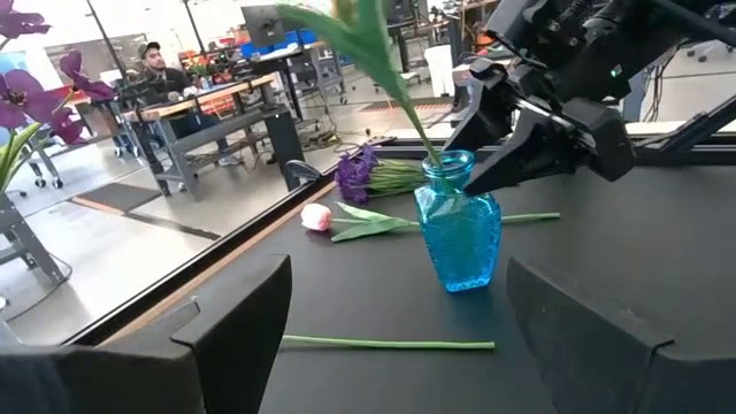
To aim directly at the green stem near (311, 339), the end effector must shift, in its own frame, down.
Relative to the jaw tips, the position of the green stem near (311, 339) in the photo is lower.
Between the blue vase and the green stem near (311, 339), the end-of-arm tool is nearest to the blue vase.
